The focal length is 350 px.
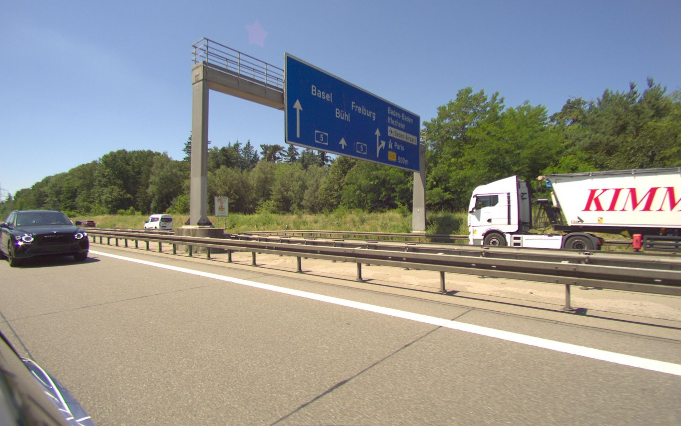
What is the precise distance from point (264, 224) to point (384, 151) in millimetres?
24687

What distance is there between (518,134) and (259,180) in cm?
5646

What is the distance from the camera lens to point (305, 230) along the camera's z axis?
38442mm

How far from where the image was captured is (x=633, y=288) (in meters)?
4.54

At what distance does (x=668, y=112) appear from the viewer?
31786 mm

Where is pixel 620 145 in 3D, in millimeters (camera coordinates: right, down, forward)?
(28474, -6439, 35350)

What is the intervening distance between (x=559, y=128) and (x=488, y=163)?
7739mm

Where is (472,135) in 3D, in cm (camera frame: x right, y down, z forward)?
(1359, -732, 3488)

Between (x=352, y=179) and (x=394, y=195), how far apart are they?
23.5 ft

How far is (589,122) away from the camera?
127ft

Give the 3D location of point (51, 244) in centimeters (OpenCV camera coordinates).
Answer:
(-1106, 123, 1379)

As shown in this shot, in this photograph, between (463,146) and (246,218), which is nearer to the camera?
(463,146)

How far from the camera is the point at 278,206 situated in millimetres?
77704

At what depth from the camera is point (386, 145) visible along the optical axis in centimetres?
2490

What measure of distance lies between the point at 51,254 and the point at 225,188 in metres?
64.1

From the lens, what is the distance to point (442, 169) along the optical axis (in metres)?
36.3

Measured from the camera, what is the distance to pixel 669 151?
26.5m

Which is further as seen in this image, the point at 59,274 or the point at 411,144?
the point at 411,144

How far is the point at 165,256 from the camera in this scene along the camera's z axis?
1346cm

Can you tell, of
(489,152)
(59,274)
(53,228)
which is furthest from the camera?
(489,152)

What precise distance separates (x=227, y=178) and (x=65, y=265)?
68.4m

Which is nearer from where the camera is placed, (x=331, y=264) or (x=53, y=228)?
(x=331, y=264)

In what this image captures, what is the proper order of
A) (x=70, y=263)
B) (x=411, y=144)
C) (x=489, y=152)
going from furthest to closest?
1. (x=489, y=152)
2. (x=411, y=144)
3. (x=70, y=263)
